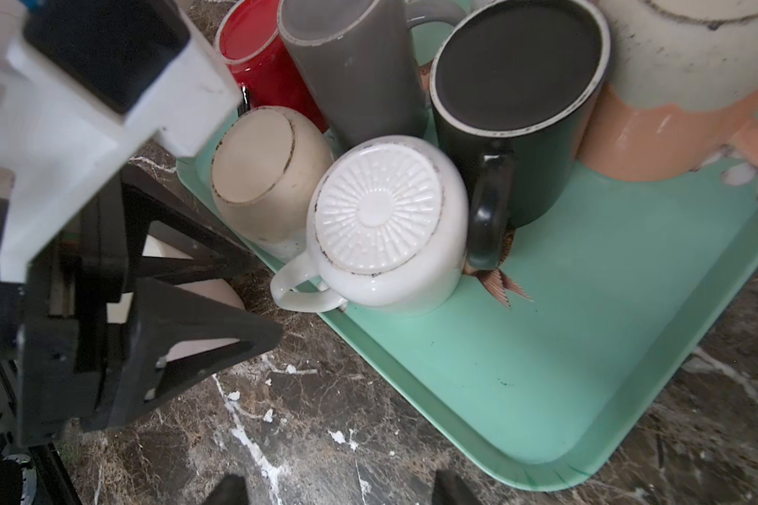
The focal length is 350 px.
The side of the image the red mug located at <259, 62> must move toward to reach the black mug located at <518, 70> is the right.
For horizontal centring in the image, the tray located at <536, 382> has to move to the left.
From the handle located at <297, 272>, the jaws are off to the right as seen in the photo.
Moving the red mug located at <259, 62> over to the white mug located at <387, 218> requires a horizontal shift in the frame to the right.
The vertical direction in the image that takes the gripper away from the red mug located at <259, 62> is down.
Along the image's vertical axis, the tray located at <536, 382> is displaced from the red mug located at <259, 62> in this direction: down.
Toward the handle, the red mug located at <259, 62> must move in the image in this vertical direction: down.
